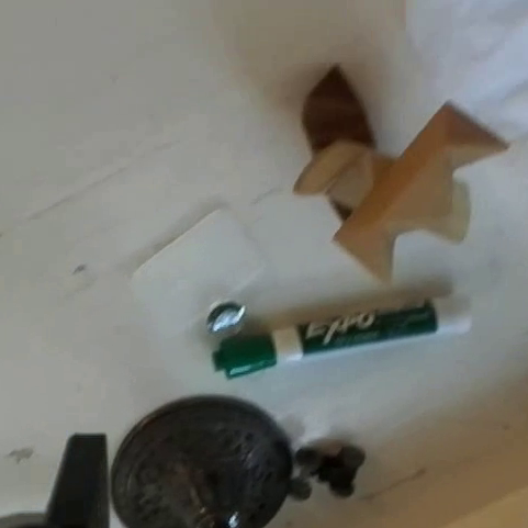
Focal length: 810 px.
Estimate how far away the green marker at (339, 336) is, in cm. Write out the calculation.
True span ≈ 12.5 cm
Edge pixels: (213, 361), (469, 311)
Span in pixels = sqrt((469 - 213)^2 + (361 - 311)^2) = 261 px
Distance from the camera = focal length * true span / span in pixels = 810 * 12.5 / 261 = 38.8 cm
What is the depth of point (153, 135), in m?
0.328
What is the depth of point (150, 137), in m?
0.329
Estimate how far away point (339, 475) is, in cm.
41.4
